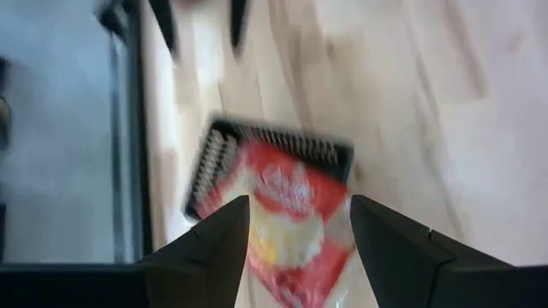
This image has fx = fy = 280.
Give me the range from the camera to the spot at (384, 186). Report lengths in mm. Looks like 269 mm.
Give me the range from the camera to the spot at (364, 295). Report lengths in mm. Looks like 260 mm.
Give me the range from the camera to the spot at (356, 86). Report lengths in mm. Looks like 295 mm.
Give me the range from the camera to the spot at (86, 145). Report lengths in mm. Looks like 1813 mm.
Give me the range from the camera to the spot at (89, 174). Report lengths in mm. Looks like 1756 mm.
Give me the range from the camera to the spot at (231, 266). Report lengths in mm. Looks like 78 mm.
